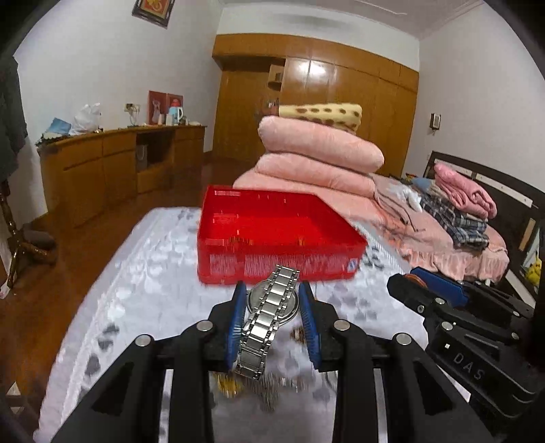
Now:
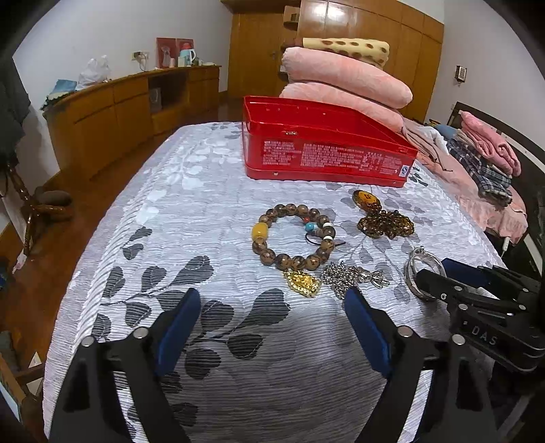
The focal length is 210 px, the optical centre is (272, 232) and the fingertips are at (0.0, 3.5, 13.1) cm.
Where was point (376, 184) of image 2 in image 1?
[323, 280]
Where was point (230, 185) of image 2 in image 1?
[183, 290]
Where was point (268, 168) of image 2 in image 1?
[216, 277]
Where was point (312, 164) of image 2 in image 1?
[255, 272]
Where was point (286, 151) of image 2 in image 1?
[230, 263]
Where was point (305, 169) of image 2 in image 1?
[249, 277]
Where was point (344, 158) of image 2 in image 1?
[286, 264]
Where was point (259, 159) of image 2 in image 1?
[207, 269]
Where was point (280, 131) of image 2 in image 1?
[222, 248]
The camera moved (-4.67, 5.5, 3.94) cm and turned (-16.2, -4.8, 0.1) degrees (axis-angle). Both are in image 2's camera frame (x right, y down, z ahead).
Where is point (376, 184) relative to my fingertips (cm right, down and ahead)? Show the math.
In image 1: (323, 280)
Lens distortion: too large to triangulate
Estimated depth ~ 26.8 cm
Right of the camera ~ 14.9 cm
Down from the camera ~ -6.9 cm
From the fingertips = (right, down, depth) - fingertips = (14.9, -6.9, 26.8) - (0.0, 3.5, 13.1) = (14.9, -10.4, 13.7) cm
Would closing now pinch that exact spot? no
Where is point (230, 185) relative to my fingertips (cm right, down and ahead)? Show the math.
In image 1: (183, 290)
Lens distortion: too large to triangulate
Estimated depth ~ 22.6 cm
Right of the camera ~ -4.7 cm
Down from the camera ~ -5.1 cm
From the fingertips = (right, down, depth) - fingertips = (-4.7, -5.1, 22.6) - (0.0, 3.5, 13.1) = (-4.7, -8.6, 9.5) cm
Would closing now pinch that exact spot? no
